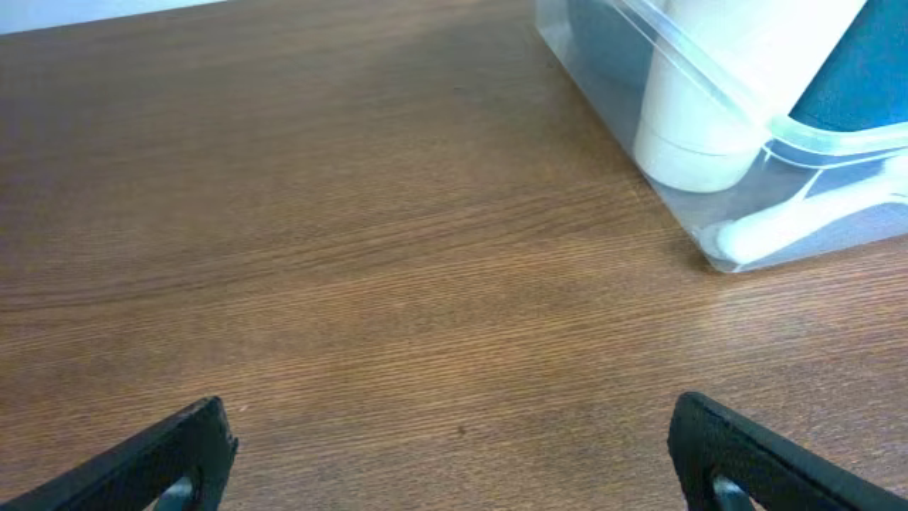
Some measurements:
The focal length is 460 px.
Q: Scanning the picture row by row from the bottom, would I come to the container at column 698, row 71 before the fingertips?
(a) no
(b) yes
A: (a)
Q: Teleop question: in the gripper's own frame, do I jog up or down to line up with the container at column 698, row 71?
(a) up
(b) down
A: (a)
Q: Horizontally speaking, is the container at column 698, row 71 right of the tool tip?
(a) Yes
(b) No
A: (a)
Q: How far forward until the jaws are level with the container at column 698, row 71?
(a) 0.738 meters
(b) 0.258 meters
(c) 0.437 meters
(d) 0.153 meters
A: (d)
